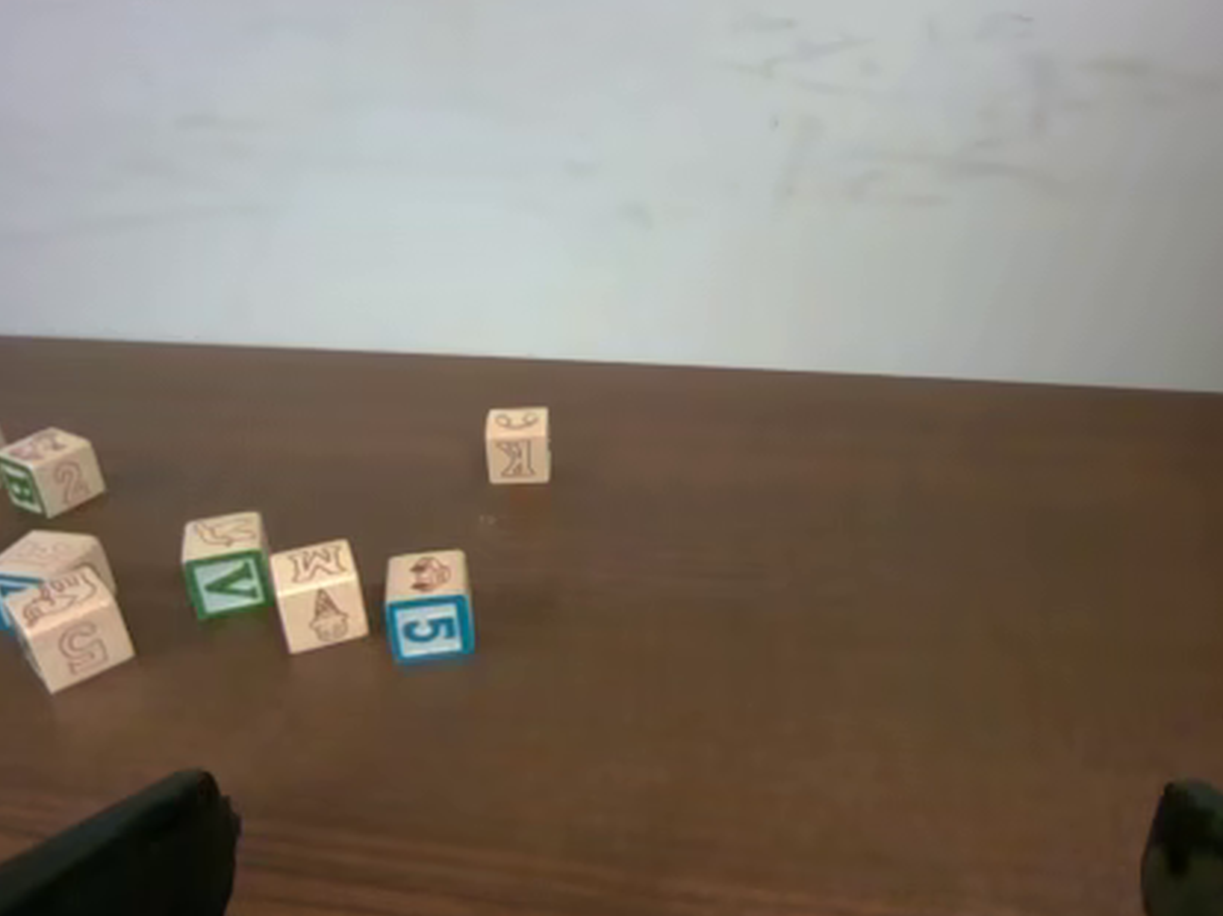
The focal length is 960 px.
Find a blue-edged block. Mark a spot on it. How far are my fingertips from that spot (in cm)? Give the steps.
Where the fingertips would meet: at (682, 825), depth ≈ 9.5 cm
Blue-edged block: at (428, 622), depth ≈ 36.3 cm
Ahead = object depth − fingertip depth = 36.3 − 9.5 = 26.8 cm
Right of the fingertips ≈ -9.7 cm
Down from the fingertips ≈ 2.1 cm
Distance = √(ahead² + right² + down²) = √(26.8² + (-9.7)² + 2.1²) = 28.6 cm
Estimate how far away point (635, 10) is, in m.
0.53
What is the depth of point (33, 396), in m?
0.58
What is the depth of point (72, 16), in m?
0.55
